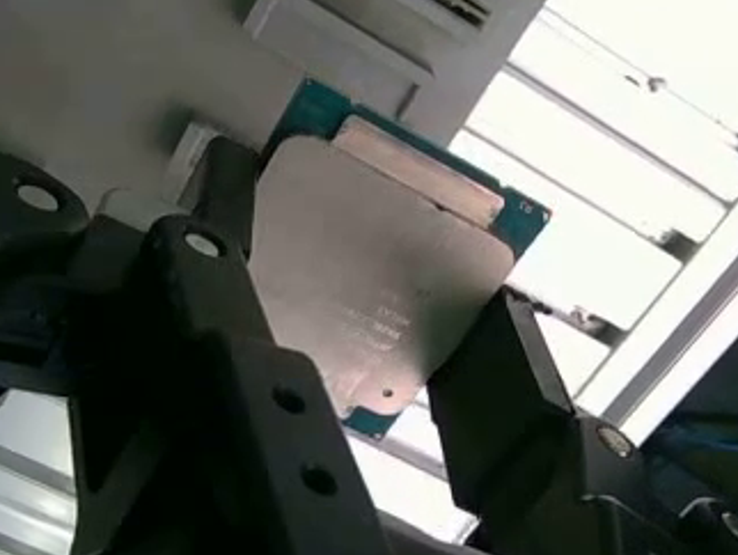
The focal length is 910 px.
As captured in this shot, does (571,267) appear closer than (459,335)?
No

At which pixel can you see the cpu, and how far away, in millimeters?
(386, 271), 147 millimeters

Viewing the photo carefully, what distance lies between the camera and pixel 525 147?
0.990 feet

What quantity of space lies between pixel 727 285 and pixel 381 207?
0.22m

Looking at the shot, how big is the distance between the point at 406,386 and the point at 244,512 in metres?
0.08

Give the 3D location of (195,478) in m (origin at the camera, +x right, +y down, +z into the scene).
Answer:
(-0.016, 0.018, 0.081)

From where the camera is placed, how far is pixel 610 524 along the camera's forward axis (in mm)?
97

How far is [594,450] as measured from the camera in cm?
11.9

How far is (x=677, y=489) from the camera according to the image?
4.549 feet

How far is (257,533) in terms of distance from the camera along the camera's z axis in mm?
70

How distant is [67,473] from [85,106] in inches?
5.83

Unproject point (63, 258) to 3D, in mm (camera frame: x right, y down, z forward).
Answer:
(-36, -2, 104)

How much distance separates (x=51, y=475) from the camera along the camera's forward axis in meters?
0.34

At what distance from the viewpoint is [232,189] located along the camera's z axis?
0.436ft

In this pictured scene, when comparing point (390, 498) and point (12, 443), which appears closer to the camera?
point (12, 443)

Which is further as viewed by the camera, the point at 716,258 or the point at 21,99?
the point at 716,258

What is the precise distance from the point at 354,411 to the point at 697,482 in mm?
1355

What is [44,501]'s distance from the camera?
13.64 inches
